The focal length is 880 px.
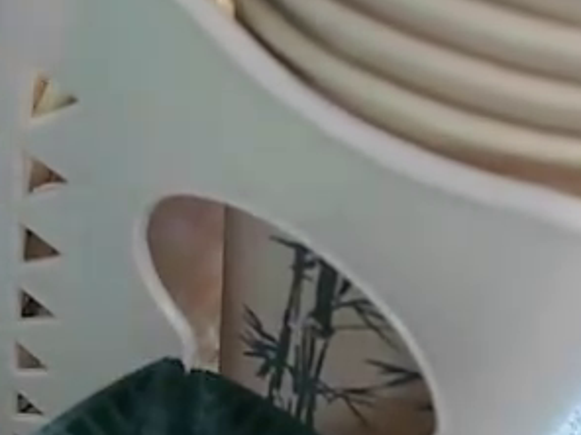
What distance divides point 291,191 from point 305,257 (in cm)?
1.5

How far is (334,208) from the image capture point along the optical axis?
9.8cm

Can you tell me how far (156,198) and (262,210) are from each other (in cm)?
2.0

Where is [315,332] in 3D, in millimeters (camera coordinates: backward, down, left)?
(-120, 16, -3)

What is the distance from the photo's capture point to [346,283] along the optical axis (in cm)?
11.0

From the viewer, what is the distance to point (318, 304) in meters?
0.116

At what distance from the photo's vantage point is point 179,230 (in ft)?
0.425

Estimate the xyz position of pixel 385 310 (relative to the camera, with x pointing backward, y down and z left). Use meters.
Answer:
(-0.103, 0.011, -0.011)

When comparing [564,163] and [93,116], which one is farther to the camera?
[93,116]

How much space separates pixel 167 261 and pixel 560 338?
0.059m

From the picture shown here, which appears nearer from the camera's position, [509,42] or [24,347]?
[509,42]

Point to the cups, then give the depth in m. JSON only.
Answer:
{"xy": [534, 2], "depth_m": 0.077}

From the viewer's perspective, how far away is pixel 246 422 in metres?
0.103

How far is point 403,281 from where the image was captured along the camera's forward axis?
0.098 m

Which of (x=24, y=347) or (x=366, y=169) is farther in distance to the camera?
(x=24, y=347)

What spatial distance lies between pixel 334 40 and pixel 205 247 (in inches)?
2.13

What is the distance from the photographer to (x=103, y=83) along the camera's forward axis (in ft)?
0.374

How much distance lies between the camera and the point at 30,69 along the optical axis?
0.400ft
